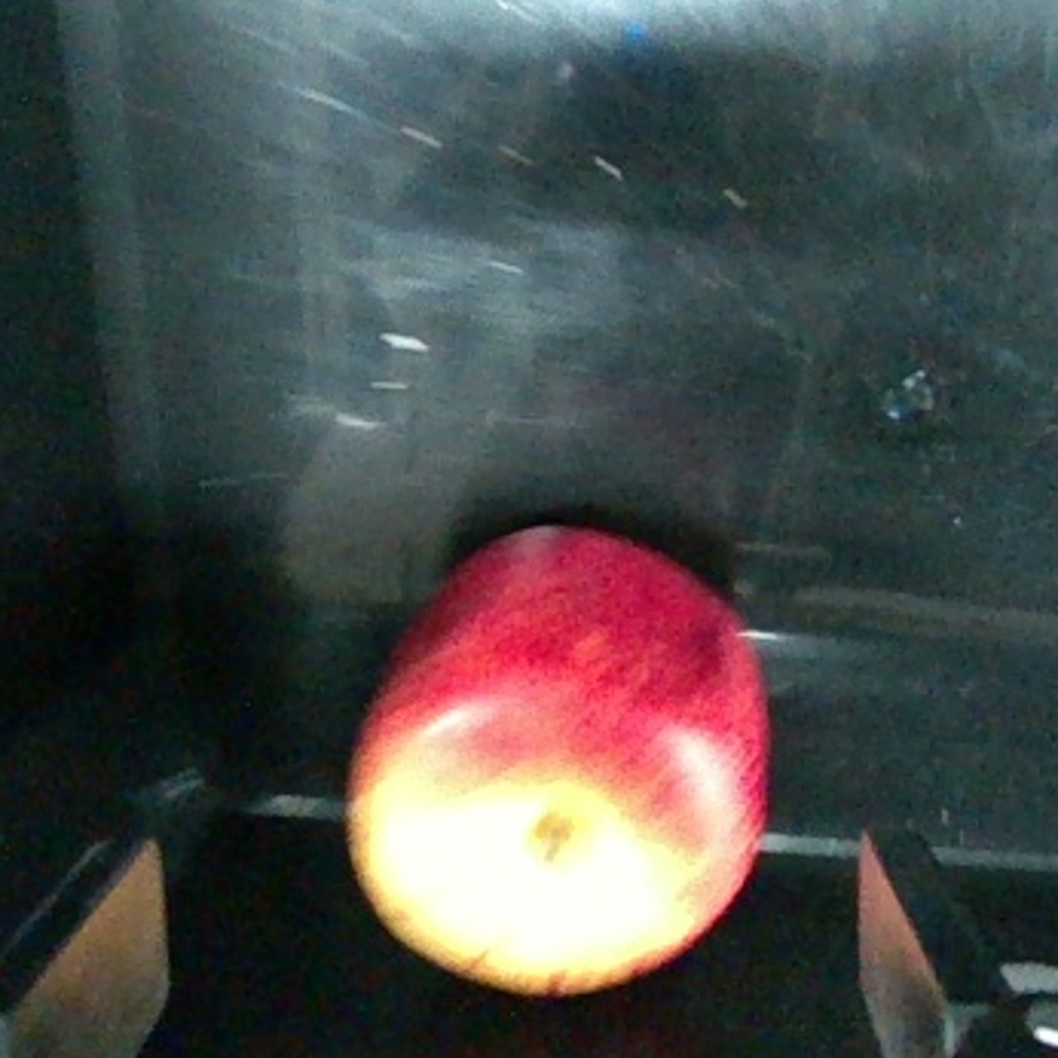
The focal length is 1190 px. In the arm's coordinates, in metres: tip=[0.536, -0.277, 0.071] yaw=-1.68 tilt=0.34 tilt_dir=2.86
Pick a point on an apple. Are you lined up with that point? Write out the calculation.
Apple: at (561, 759)
Where the gripper would land: (548, 666)
Offset right in the picture ≈ 0.003 m
Offset up in the picture ≈ -0.012 m
Picture right, in the arm's axes = (cos(yaw), sin(yaw)) = (cos(-1.68), sin(-1.68)) = (-0.109, -0.994)
Picture up, in the arm's axes = (-sin(yaw), cos(yaw)) = (0.994, -0.109)
Move = offset right × picture right + offset up × picture up = 0.003 × (-0.109, -0.994) + (-0.012) × (0.994, -0.109) = (-0.012, -0.002) m
Goal = tip + move = (0.536, -0.277) + (-0.012, -0.002) = (0.524, -0.279) m
Distance to move = √((-0.012)² + (-0.002)²) = 0.012 m
Lined up (within 0.02 m)? 0.012 < 0.02, so yes
